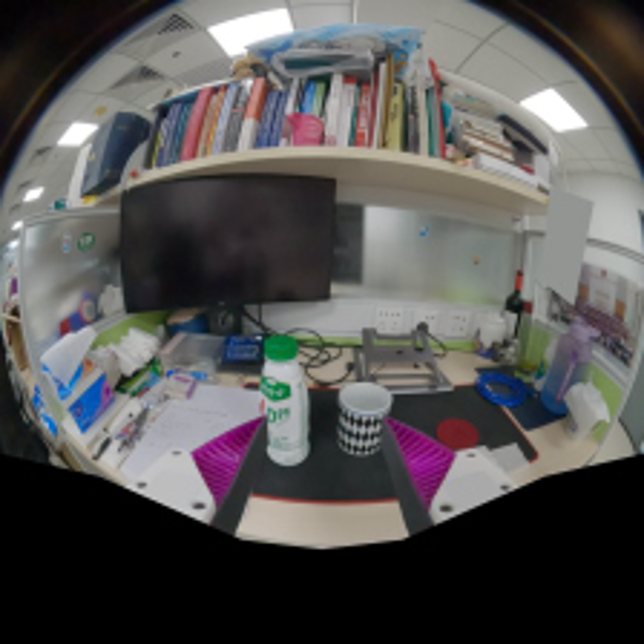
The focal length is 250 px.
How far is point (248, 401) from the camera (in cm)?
46.7
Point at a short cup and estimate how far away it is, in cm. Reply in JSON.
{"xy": [363, 421], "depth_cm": 32.9}
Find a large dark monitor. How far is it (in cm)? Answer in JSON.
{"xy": [228, 245], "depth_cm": 54.5}
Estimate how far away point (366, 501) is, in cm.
26.3
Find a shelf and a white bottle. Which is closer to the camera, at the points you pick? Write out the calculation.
Shelf: pixel (317, 168), depth ≈ 48.1 cm
White bottle: pixel (286, 406), depth ≈ 28.5 cm
Depths: 28.5 < 48.1
Answer: white bottle
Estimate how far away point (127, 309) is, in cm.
50.2
